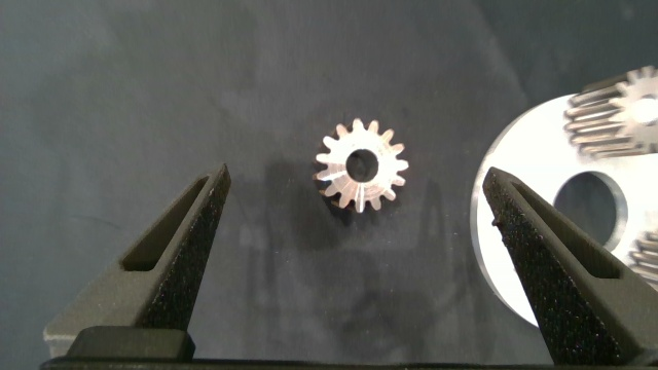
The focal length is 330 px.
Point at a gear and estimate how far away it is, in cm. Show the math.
Location: (357, 190)
Edges: (317, 157), (397, 172)
Apparent size = √((397 − 317)² + (172 − 157)²) = 81 px
Real size ≈ 3.9 cm
Distance = focal length × real size / apparent size = 330 × 3.9 / 81 = 15.9 cm
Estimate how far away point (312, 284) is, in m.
0.176
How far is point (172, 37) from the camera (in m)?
0.164
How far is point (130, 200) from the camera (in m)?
0.163
